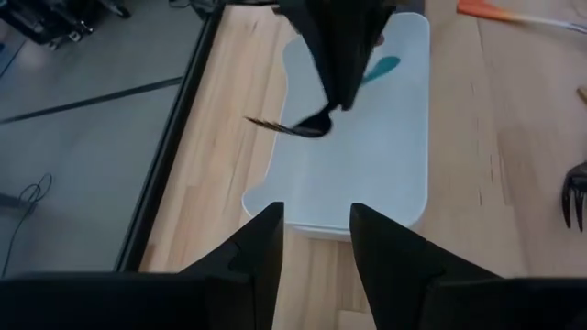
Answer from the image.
Where does the dark fork located at [571, 188] sit, left or right, with respect to the gripper? Use a full sentence.
With the gripper as reference, the dark fork located at [571, 188] sits to the right.
With 5 cm more along my pointing direction, would I still be short of the dark fork located at [571, 188]? Write 1 for yes and 0 for no.
1
